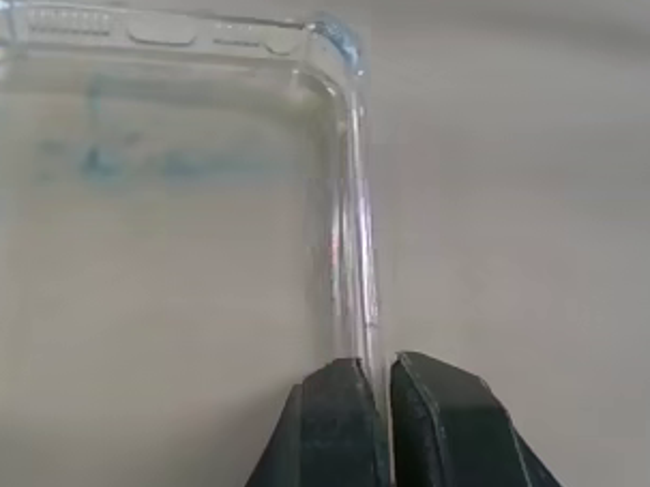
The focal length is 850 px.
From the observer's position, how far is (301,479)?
0.220ft

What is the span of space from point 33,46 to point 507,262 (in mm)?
76

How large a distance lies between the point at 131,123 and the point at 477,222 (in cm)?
5.1

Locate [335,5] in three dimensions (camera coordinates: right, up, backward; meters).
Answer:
(0.002, 0.038, -0.144)

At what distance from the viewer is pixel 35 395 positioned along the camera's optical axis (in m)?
0.093

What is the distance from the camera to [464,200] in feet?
0.407

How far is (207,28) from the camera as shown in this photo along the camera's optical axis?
134mm

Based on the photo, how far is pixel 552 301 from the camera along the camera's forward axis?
4.55 inches

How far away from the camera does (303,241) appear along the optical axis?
0.116m

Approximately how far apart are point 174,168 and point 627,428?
6.9 cm

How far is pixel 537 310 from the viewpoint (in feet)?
0.376

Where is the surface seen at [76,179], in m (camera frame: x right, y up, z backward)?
(-0.034, 0.009, -0.116)

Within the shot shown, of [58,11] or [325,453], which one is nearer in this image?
[325,453]

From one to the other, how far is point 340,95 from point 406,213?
0.074ft

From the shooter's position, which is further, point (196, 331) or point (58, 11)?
point (58, 11)

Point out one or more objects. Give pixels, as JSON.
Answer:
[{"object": "clear plastic phone case", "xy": [121, 264]}]

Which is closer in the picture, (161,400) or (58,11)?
(161,400)

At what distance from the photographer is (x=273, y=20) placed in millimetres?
139
